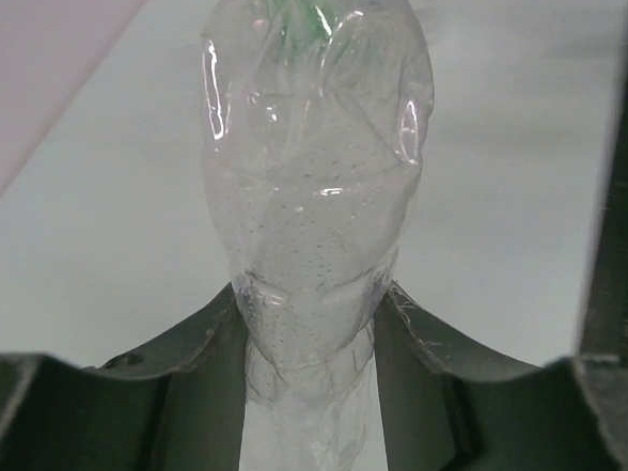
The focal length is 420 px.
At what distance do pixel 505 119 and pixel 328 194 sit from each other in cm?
32.3

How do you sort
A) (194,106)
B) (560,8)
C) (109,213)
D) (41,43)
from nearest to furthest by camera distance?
(560,8) < (109,213) < (194,106) < (41,43)

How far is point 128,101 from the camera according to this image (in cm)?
57.9

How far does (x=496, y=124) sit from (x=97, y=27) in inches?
24.90

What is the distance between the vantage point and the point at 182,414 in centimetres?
6.7

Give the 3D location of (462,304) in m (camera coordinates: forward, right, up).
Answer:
(0.295, 0.106, -0.049)

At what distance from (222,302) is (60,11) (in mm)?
698

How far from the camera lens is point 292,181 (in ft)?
0.28

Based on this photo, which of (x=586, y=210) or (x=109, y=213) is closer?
(x=586, y=210)

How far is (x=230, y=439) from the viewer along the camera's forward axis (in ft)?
0.34

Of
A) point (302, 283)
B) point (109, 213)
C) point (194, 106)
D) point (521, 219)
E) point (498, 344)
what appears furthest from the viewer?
point (194, 106)

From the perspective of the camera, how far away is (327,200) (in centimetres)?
8.8

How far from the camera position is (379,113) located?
0.09 metres

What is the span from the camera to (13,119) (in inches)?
23.11

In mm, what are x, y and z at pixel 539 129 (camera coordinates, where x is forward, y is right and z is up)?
(336, 185, 87)

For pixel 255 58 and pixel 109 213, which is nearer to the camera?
pixel 255 58

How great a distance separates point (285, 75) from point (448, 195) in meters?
0.28

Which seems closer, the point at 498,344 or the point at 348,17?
the point at 348,17

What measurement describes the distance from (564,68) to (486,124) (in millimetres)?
84

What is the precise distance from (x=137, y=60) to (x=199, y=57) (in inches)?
4.91

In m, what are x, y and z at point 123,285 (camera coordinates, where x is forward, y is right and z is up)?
(0.421, -0.192, -0.050)

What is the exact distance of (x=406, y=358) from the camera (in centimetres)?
9.2

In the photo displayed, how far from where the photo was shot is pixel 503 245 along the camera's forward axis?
0.998 feet
